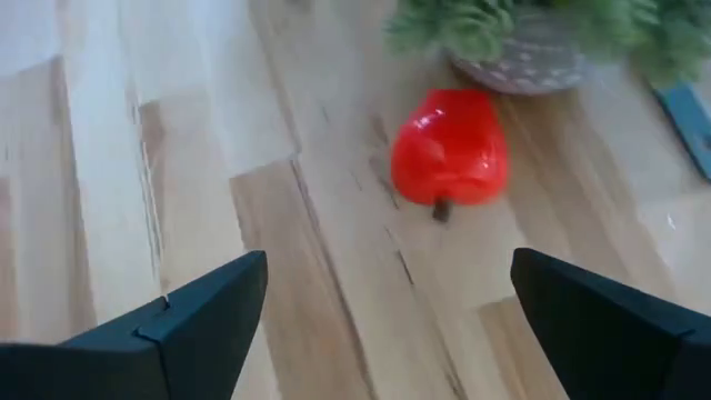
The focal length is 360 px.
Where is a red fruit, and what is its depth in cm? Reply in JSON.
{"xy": [448, 161], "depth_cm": 15.9}
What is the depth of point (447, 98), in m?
0.17
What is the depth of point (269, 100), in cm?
19.8
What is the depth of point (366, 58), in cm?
19.6
